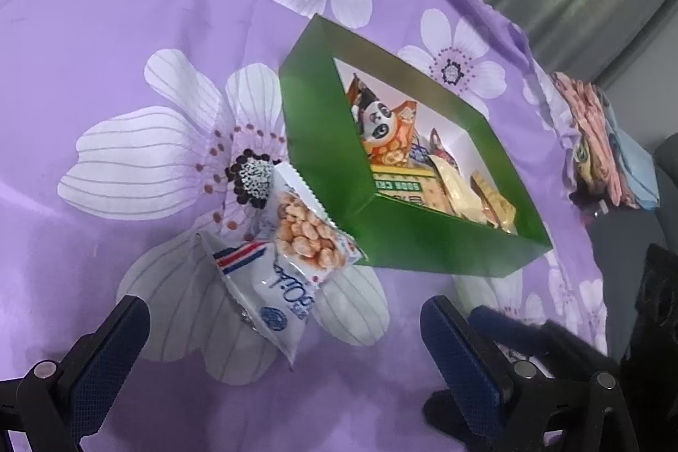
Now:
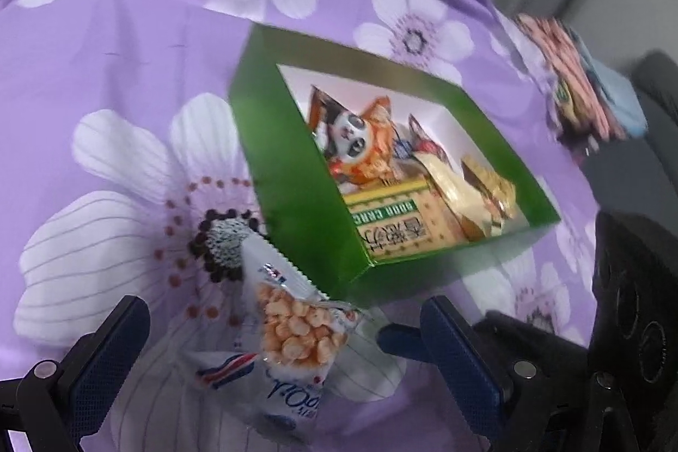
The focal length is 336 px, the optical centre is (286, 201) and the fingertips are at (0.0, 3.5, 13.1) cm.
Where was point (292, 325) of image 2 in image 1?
[304, 228]
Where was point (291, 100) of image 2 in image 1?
[336, 73]
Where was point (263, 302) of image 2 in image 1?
[284, 205]
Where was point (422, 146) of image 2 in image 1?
[438, 153]
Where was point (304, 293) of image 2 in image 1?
[318, 214]
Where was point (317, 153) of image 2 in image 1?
[350, 112]
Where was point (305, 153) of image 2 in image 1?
[339, 117]
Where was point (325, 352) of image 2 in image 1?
[326, 259]
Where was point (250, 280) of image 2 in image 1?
[275, 192]
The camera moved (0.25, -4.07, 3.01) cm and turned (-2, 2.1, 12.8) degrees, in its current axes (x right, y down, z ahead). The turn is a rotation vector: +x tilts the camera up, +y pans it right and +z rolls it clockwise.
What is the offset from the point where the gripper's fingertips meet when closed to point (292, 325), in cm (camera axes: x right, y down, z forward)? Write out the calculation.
Same point in image 1: (304, 228)
Lens distortion: small
Without the rotation = (304, 228) rotated by (2, -2.1, -12.8) degrees = (296, 213)
Disparity in y = 213 - 325 = -112 px
Pixels from centre = 213 - 201 = 12 px
Depth = (focal length * move down - pixels from centre * move ahead) / disparity = (336 * (-4.07) - 12 * 3.01) / (-112) = (-1367.52 - 36.12) / (-112) = -1403.64 / (-112) = 12.5 cm
Right of the camera ≈ 0.3 cm
Down from the camera ≈ 4.9 cm
From the fingertips = (right, down, depth) - fingertips = (0.3, 4.9, 12.5) - (0.0, 3.5, 13.1) = (0.3, 1.4, -0.6) cm
Between the fingers? maybe
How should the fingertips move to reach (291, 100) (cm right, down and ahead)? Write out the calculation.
Same point in image 1: (336, 73)
Lens distortion: too large to triangulate
Depth ≈ 17.0 cm
Right of the camera ≈ 0.3 cm
Down from the camera ≈ -5.3 cm
From the fingertips = (right, down, depth) - fingertips = (0.3, -5.3, 17.0) - (0.0, 3.5, 13.1) = (0.3, -8.8, 3.9) cm
Between the fingers? no
